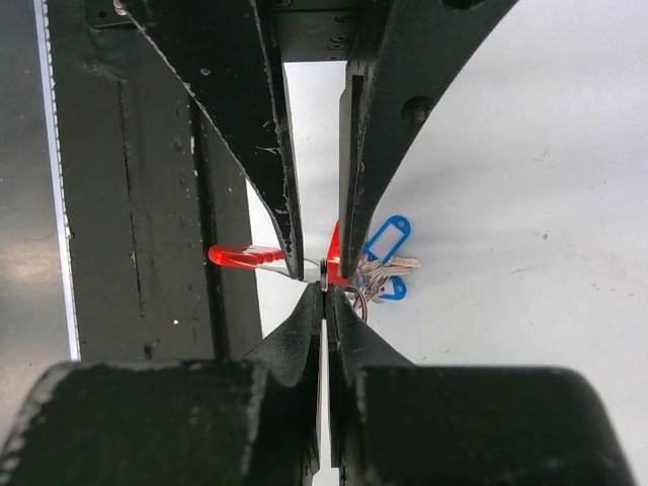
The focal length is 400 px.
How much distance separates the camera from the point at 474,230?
340mm

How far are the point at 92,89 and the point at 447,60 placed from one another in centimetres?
36.0

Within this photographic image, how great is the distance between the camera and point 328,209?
1.121 ft

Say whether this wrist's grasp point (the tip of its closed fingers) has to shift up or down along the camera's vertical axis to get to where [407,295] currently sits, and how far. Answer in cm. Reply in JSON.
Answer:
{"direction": "down", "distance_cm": 2.6}

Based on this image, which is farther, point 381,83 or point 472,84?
point 472,84

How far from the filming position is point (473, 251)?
0.340 meters

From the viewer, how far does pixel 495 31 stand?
33.8 centimetres

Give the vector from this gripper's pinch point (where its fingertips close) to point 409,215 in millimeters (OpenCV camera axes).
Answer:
(71, -43, 191)

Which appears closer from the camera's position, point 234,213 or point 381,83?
point 381,83

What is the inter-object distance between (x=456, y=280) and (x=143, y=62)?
332 mm

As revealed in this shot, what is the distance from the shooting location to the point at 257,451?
3.5 cm

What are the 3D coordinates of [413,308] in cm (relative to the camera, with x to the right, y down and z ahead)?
(7.3, 5.4, 34.1)

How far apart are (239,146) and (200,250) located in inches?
9.92

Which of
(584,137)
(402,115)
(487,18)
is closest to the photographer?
(487,18)

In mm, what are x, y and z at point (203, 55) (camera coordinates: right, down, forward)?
(-25, -38, 79)

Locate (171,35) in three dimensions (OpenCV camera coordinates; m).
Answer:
(-0.030, -0.040, 0.074)

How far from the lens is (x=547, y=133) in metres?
0.337

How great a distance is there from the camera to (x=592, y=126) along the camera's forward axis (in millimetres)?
336

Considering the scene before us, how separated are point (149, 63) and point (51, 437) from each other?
38.2 centimetres

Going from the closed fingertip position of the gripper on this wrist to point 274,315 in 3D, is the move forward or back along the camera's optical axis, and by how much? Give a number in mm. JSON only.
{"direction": "forward", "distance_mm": 195}

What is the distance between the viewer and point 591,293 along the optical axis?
0.337 metres

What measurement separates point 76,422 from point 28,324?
40.4 cm

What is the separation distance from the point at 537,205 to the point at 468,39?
0.981 ft

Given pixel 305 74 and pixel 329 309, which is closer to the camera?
pixel 329 309

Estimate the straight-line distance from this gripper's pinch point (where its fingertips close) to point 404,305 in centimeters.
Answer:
20.6

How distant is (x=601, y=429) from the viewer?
0.031m

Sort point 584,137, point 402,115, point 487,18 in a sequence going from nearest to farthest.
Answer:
point 487,18, point 402,115, point 584,137
